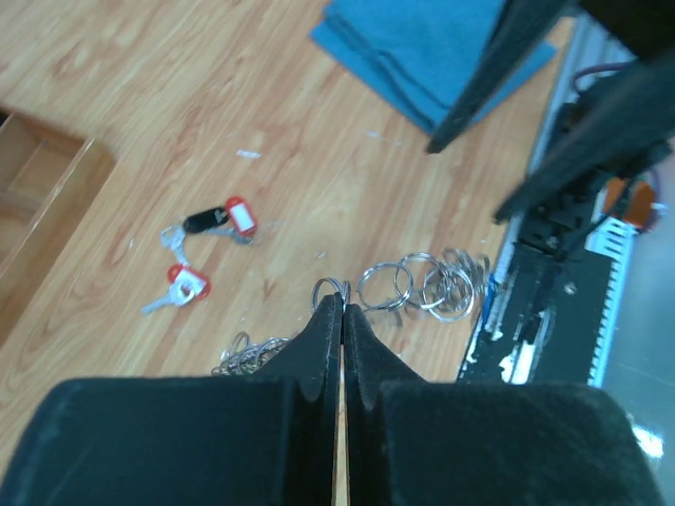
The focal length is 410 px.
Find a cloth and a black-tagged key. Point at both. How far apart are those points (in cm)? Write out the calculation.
Cloth: at (416, 50), depth: about 49.8 cm
Black-tagged key: at (209, 218), depth: about 42.9 cm
Difference in the image plane: about 31.1 cm
Depth difference = 49.8 - 42.9 = 6.9 cm
Straight-line distance = sqrt(difference in the image plane^2 + depth difference^2) = sqrt(31.1^2 + 6.9^2) = 31.9 cm
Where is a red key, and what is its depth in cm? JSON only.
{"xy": [237, 208], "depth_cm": 43.5}
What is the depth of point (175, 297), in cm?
40.0
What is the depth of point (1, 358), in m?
0.378
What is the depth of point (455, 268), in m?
0.428
